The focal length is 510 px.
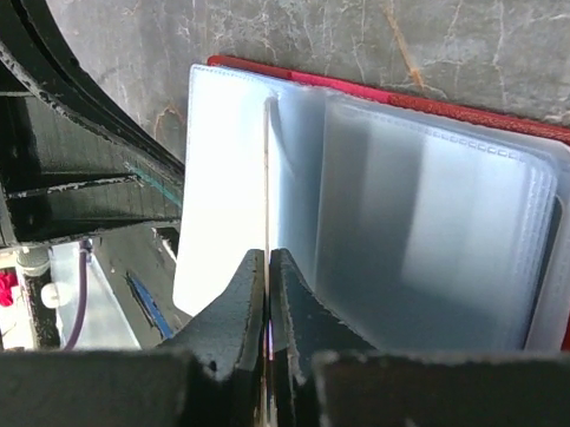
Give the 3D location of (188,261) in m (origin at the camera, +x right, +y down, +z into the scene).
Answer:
(-0.040, 0.020, 0.212)

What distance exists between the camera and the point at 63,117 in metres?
0.18

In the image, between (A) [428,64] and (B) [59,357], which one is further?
(A) [428,64]

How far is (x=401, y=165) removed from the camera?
0.12 metres

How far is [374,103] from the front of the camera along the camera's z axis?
127 mm

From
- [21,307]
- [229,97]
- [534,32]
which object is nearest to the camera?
[534,32]

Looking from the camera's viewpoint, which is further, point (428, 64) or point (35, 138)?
point (35, 138)

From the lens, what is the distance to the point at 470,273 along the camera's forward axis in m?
0.11

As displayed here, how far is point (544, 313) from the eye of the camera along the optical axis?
9.9 cm

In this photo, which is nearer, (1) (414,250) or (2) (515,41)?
(2) (515,41)

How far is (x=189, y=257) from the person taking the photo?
0.688 feet

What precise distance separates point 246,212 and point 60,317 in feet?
2.54

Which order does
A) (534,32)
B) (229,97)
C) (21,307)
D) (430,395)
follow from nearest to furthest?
(430,395) < (534,32) < (229,97) < (21,307)

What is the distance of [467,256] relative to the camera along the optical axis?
0.11 meters

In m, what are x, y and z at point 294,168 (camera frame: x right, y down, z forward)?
(0.003, -0.014, 0.154)

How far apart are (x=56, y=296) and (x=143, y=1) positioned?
66.7 cm

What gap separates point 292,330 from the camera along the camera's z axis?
0.09 m

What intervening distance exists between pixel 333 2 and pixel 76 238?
0.456ft

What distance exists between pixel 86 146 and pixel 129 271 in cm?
19.6

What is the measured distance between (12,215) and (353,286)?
13.2 centimetres

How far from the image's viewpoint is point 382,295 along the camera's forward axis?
0.437ft

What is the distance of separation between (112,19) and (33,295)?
26.64 inches

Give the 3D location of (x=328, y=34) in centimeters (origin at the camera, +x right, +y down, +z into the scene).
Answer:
(1.2, -4.9, 13.9)
